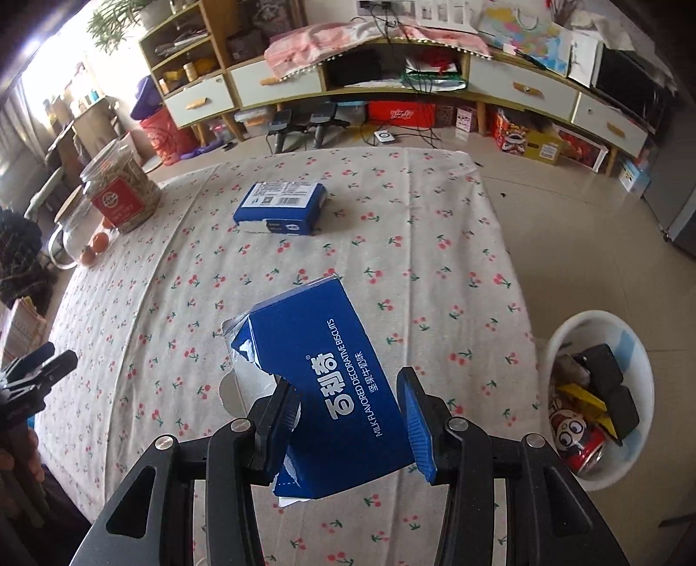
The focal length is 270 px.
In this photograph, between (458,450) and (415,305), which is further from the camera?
(415,305)

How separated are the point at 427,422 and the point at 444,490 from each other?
120mm

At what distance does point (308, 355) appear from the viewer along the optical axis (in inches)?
4.32

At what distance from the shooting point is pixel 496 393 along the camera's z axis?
0.176 metres

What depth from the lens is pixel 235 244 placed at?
0.273m

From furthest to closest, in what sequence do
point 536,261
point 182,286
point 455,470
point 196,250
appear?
1. point 536,261
2. point 196,250
3. point 182,286
4. point 455,470

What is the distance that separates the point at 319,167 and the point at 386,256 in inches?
6.76

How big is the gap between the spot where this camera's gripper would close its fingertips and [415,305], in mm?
105

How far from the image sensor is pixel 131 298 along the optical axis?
25.8 cm

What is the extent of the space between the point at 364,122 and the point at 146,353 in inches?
44.39

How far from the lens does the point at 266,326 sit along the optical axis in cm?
11.5

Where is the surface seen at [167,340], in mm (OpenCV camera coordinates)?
(-188, 35, 230)

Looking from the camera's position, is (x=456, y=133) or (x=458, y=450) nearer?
(x=458, y=450)

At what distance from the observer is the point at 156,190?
348 millimetres

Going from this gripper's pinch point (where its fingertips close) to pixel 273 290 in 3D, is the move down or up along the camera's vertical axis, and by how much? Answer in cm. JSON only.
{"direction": "up", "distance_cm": 5.1}

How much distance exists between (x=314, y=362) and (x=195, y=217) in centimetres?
31.3

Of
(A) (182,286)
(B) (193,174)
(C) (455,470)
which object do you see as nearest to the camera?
(C) (455,470)

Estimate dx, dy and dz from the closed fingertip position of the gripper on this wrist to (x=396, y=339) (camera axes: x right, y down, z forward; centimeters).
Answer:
(3.4, -1.1, 7.2)

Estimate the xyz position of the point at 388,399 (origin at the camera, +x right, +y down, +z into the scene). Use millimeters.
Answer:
(16, 38, 104)

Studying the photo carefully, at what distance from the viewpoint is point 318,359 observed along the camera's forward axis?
10.9 centimetres

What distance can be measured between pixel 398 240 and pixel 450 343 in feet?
0.354

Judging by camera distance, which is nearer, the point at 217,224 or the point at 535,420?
the point at 535,420

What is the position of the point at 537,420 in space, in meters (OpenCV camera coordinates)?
(0.149, 0.090, 0.160)

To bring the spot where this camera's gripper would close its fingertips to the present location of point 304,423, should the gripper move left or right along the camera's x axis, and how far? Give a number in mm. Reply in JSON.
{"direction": "left", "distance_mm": 20}

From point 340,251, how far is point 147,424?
0.851ft

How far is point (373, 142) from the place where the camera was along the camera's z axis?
0.878 m

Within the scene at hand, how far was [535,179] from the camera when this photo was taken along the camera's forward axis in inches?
28.55
